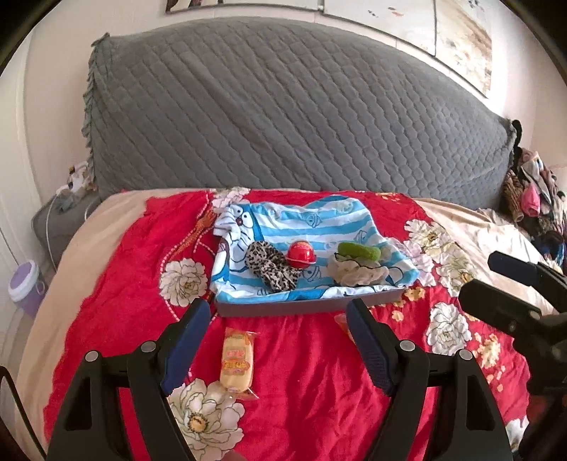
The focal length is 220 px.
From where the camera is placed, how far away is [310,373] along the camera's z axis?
0.24 m

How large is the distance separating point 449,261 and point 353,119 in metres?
0.50

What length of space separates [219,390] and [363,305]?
225mm

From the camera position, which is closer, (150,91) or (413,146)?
(150,91)

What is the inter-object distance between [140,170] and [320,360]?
69.6cm

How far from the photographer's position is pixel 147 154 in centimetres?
54.4

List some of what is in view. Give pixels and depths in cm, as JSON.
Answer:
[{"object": "leopard scrunchie", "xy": [271, 264], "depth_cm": 34.7}, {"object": "blue striped cartoon cloth", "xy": [301, 220], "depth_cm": 46.1}, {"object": "green scrunchie", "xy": [359, 250], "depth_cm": 33.3}, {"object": "red round case", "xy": [301, 254], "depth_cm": 35.2}, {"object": "grey tray", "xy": [305, 307], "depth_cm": 30.5}, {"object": "grey quilted headboard", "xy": [284, 106], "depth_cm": 54.7}]

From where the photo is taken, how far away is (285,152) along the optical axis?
0.62 metres

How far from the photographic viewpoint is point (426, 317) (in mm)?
290

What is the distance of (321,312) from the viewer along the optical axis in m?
0.32

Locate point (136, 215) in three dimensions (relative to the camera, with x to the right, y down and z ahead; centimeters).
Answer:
(-36.5, -7.1, 46.8)

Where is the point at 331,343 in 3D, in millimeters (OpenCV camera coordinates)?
(72, 139, 277)

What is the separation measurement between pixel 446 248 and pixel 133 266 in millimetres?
675

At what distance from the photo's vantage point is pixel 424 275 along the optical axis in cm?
36.3

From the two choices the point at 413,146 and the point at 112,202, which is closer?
the point at 112,202

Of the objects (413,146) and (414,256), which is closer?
(414,256)

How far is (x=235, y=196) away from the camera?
1.805ft

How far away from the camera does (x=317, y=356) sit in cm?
26.3
